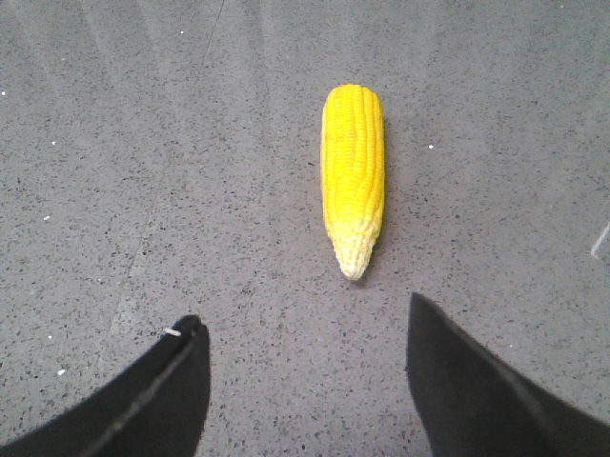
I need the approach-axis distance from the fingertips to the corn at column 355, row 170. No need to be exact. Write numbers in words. twenty-two centimetres
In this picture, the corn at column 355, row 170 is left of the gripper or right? right
